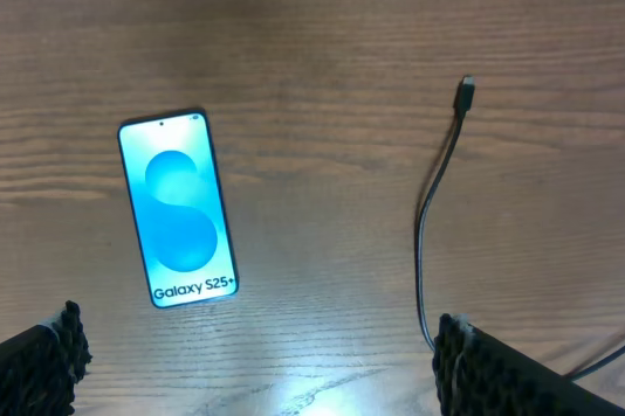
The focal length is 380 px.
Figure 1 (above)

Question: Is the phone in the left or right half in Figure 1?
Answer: left

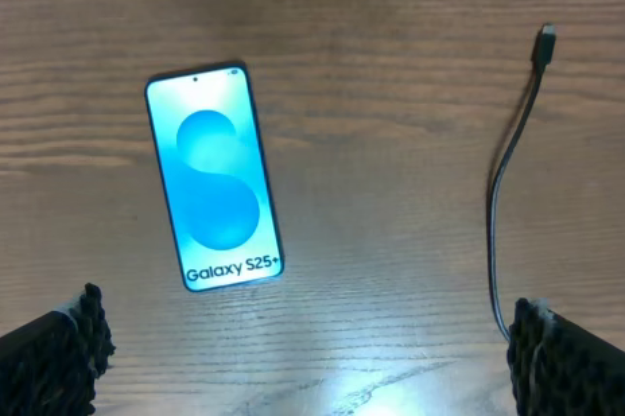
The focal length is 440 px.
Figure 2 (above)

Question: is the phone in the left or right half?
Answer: left

